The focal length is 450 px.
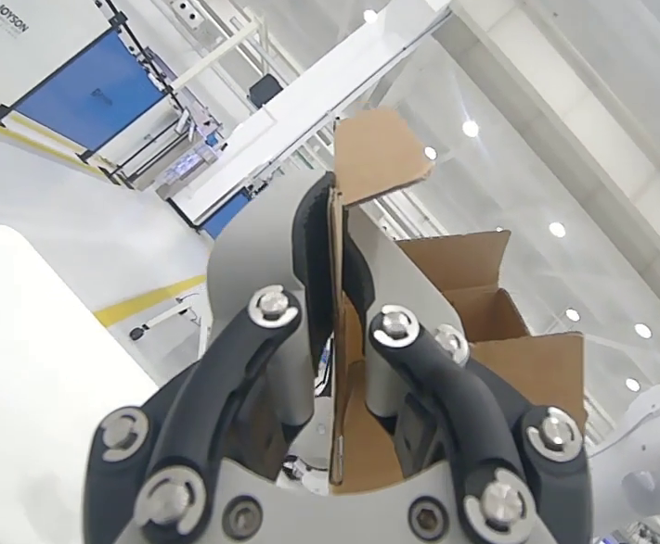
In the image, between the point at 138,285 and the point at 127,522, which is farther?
the point at 138,285

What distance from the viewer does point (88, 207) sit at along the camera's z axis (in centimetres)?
322.4

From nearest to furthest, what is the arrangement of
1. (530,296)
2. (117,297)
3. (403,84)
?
(117,297), (403,84), (530,296)

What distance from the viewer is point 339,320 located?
0.12 m

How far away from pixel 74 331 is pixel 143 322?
212.7cm

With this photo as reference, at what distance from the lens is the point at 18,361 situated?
484mm

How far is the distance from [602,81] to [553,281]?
9.796ft

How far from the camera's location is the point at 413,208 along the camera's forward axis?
6.34m

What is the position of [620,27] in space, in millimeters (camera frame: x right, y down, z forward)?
(2383, -1985, 3278)

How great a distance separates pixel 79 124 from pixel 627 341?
6633 mm

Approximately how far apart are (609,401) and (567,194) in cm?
292.3

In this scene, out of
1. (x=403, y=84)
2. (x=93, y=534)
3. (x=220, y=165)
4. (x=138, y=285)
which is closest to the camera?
(x=93, y=534)

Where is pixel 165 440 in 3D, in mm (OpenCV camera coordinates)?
(-25, 26, 72)

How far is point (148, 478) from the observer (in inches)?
2.58

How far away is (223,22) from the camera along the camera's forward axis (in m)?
5.56

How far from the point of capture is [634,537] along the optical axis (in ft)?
17.29

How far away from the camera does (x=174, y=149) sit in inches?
196.50

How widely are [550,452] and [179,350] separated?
2782 millimetres

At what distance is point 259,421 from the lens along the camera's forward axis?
0.09 m

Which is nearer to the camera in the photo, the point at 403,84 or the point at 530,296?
the point at 403,84

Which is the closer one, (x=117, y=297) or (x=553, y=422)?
(x=553, y=422)

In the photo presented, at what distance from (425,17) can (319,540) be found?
4.51m

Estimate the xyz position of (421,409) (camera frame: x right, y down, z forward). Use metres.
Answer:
(0.017, 0.025, 0.085)
